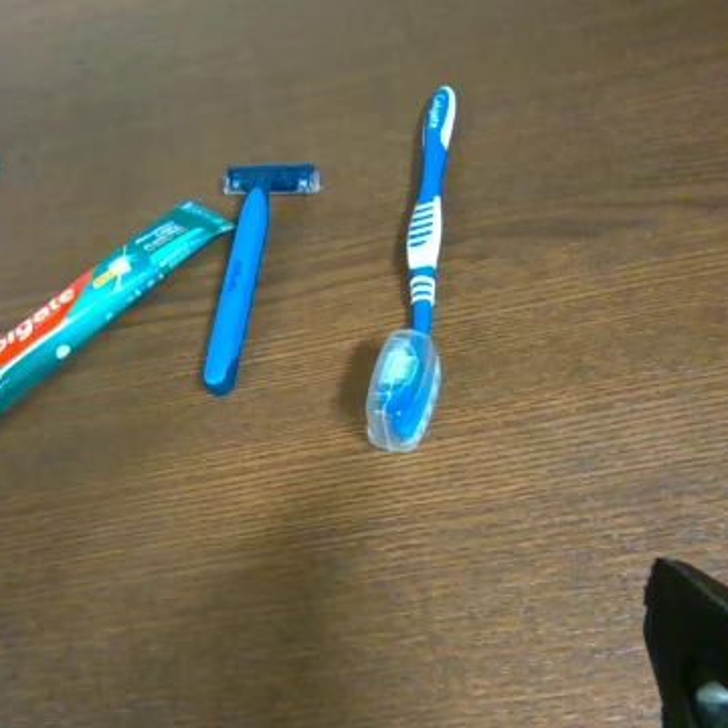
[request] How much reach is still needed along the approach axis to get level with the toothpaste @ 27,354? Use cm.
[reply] 15.4 cm.
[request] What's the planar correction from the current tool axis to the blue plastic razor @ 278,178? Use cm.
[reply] 1.0 cm left; 2.4 cm up.
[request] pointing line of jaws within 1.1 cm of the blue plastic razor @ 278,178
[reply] No.
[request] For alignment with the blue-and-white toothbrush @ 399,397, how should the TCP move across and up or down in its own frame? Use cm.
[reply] 3.1 cm right; 2.5 cm down.
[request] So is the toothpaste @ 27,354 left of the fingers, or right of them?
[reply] Left.
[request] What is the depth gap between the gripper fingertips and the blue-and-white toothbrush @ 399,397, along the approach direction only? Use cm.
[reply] 11.3 cm.
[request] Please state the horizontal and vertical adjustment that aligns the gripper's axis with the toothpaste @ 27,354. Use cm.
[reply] 10.3 cm left; 2.9 cm down.
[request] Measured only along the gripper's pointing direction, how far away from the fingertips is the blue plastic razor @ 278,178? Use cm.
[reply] 22.9 cm.
